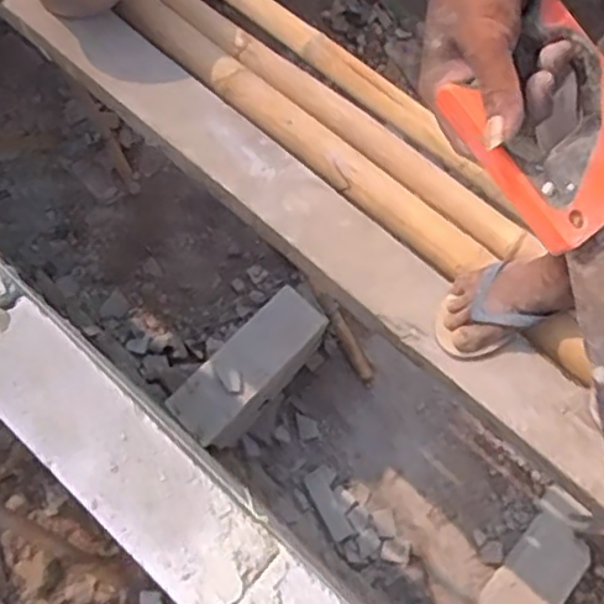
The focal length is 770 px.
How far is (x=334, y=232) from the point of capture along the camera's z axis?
1.172 m

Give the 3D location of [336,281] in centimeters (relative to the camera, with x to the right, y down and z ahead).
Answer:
(5.0, -3.8, 114.2)

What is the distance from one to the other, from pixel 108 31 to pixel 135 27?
0.055 m

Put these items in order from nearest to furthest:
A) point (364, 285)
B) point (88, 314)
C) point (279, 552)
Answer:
1. point (279, 552)
2. point (364, 285)
3. point (88, 314)

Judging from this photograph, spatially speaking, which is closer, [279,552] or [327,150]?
[279,552]

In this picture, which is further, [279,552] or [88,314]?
[88,314]

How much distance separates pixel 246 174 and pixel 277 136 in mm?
92

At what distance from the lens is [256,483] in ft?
9.491

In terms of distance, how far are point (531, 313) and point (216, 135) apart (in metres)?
0.542

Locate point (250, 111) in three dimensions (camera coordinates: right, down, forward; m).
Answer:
(-0.086, -0.317, 1.229)

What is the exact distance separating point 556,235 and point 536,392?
69.9cm

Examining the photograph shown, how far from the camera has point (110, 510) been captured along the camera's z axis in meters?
0.574

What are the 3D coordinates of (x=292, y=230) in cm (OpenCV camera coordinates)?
(-1.6, -11.5, 116.8)

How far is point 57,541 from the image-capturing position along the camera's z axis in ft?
7.982

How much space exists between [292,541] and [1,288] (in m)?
2.308

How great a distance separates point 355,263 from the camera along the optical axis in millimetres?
1154

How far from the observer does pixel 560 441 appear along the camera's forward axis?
112.0 centimetres

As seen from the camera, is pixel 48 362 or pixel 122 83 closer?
pixel 48 362

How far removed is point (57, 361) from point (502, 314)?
69.8 cm

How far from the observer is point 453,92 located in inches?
17.55

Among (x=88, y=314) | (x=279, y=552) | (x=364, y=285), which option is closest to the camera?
(x=279, y=552)

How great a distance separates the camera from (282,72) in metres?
1.266

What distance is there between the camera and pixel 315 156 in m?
1.214
